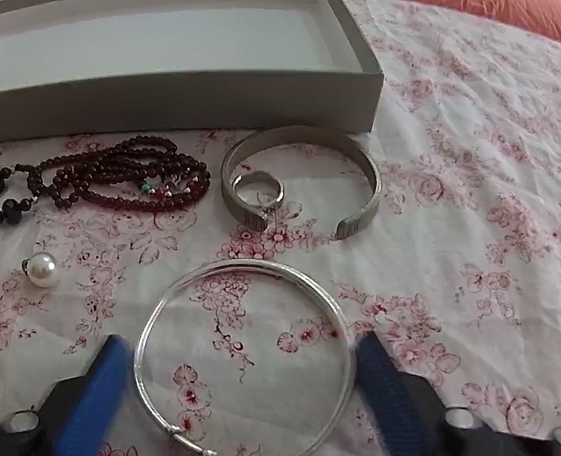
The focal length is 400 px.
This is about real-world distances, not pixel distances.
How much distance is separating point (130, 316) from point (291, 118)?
0.118 m

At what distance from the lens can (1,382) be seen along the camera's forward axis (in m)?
0.105

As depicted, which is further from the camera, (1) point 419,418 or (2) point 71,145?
(2) point 71,145

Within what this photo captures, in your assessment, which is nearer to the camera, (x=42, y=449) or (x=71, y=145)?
(x=42, y=449)

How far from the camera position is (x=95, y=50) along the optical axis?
0.254m

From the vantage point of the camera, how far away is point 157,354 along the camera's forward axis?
12.0 centimetres

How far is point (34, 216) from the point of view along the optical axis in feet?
0.503

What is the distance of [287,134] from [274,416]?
0.128 metres

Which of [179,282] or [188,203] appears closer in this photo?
[179,282]

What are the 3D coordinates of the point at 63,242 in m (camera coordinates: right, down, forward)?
(-0.088, 0.006, 0.145)

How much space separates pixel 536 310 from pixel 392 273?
0.067m

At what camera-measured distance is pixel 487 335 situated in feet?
0.431

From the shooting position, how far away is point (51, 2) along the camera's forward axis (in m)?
0.295

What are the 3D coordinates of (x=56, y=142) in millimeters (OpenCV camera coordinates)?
(-117, -47, 184)

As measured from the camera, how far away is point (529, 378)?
0.120 m

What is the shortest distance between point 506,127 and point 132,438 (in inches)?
10.20

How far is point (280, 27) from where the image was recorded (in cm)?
28.3
